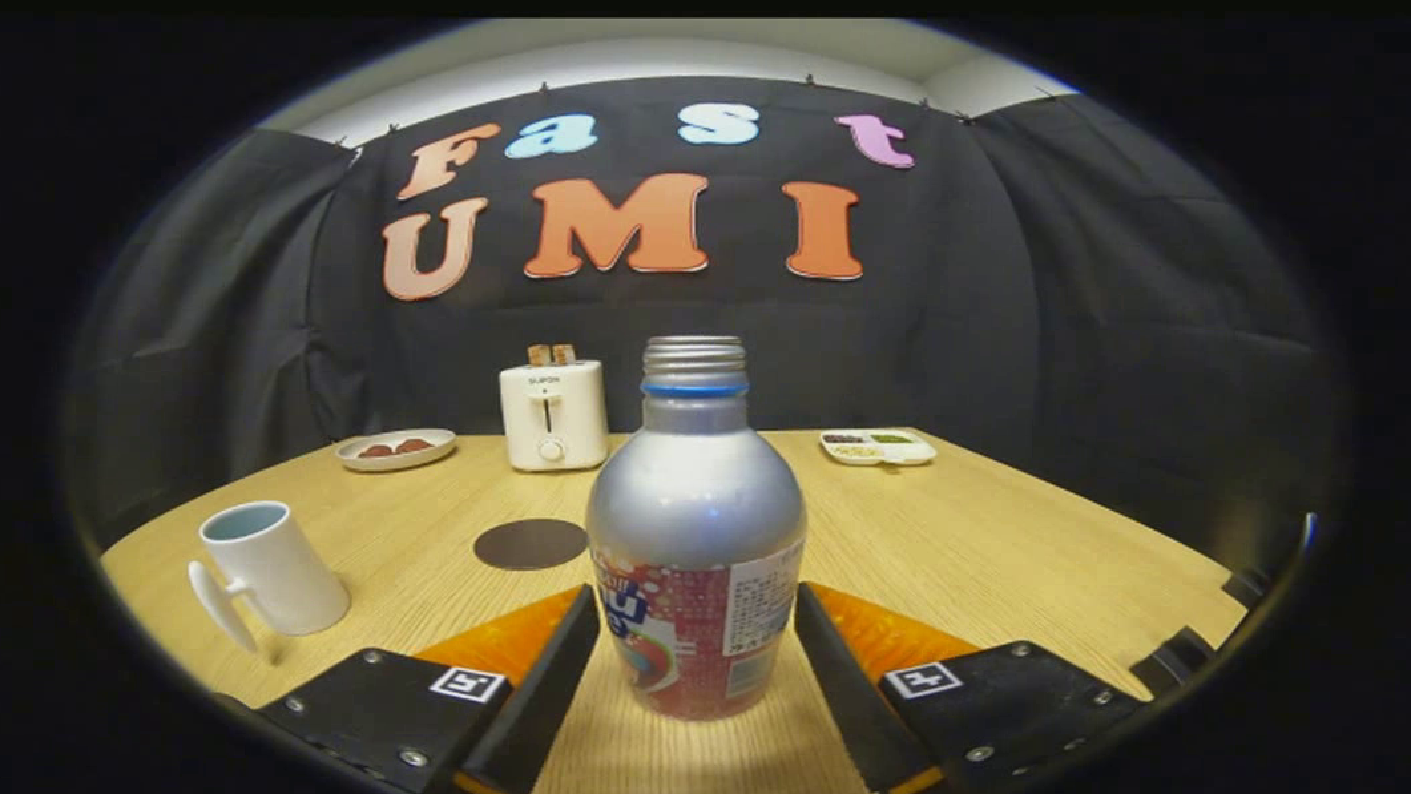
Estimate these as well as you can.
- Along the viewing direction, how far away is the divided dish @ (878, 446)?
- The estimated depth of the divided dish @ (878, 446) from the camera is 59.4 cm.
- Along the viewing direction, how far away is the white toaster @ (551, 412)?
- The estimated depth of the white toaster @ (551, 412) from the camera is 53.8 cm.
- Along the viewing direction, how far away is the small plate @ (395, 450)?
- The estimated depth of the small plate @ (395, 450) from the camera is 58.2 cm.
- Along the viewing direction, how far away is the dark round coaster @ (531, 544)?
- The estimated depth of the dark round coaster @ (531, 544) from the camera is 34.7 cm.
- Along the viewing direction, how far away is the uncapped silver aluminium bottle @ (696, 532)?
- The estimated depth of the uncapped silver aluminium bottle @ (696, 532) from the camera is 10.7 cm.
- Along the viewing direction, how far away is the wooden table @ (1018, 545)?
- The estimated depth of the wooden table @ (1018, 545) from the camera is 28.1 cm.
